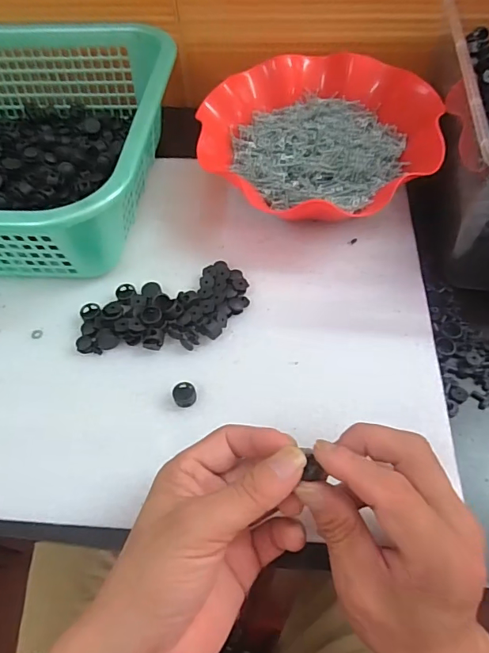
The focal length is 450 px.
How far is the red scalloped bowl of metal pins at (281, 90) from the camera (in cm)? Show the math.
Endpoints: (196, 146), (445, 146)
Actual size ≈ 24.2 cm
Apparent size = 445 - 196 = 249 px
Distance from the camera = focal length × actual size / apparent size = 450 × 24.2 / 249 = 43.7 cm
